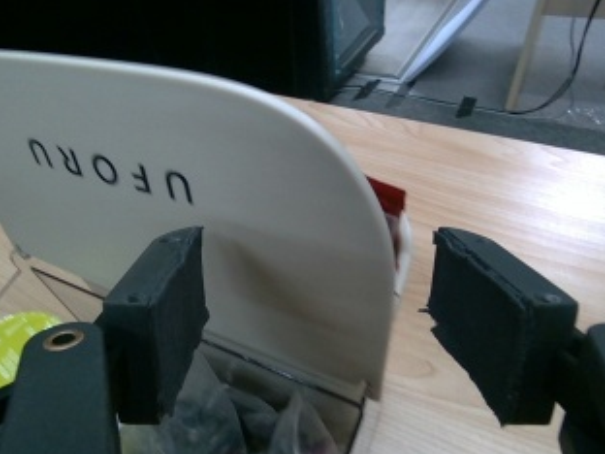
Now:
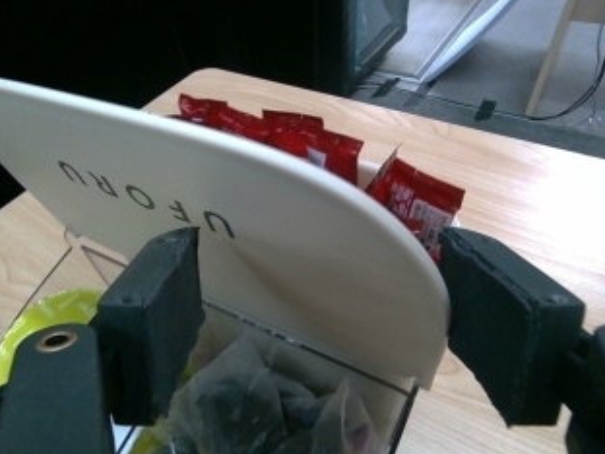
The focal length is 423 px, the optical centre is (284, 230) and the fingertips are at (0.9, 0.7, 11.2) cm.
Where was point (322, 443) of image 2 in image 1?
out of view
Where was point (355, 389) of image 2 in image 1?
[310, 402]
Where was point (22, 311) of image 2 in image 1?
out of view
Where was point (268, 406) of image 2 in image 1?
[226, 424]
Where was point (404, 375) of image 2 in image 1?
[356, 385]
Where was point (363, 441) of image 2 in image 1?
out of view
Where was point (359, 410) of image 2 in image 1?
[316, 423]
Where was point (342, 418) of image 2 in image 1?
[295, 432]
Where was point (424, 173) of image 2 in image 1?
[377, 178]
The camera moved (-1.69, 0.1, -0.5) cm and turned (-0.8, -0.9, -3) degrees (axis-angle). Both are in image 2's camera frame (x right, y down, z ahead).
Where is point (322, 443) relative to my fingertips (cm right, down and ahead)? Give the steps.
Match in image 1: out of view, so can't triangulate
Estimated depth ~ 14.9 cm
Right of the camera = (x - centre x) * depth / focal length = (322 - 284) * 14.9 / 423 = 1.3 cm
Down from the camera = (y - centre y) * depth / focal length = (443 - 230) * 14.9 / 423 = 7.5 cm
From the fingertips = (right, down, depth) - fingertips = (1.3, 7.5, 14.9) - (0.9, 0.7, 11.2) = (0.4, 6.8, 3.7) cm
Between the fingers? no
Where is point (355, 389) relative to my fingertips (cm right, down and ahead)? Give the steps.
Match in image 1: (310, 402)
Lens distortion: small
With the camera's turn undone = (310, 402) rotated by (0.8, 0.9, 3) degrees = (308, 397)
Disparity in x = 308 - 355 = -47 px
Pixels from centre = 308 - 284 = 24 px
Depth = (focal length * move right - pixels from centre * move ahead) / disparity = (423 * (-1.69) - 24 * (-0.5)) / (-47) = (-714.87 - (-12)) / (-47) = -702.87 / (-47) = 15.0 cm
Right of the camera = (x - centre x) * depth / focal length = (355 - 284) * 15.0 / 423 = 2.5 cm
Down from the camera = (y - centre y) * depth / focal length = (389 - 230) * 15.0 / 423 = 5.6 cm
From the fingertips = (right, down, depth) - fingertips = (2.5, 5.6, 15.0) - (0.9, 0.7, 11.2) = (1.6, 4.9, 3.8) cm
Between the fingers? no
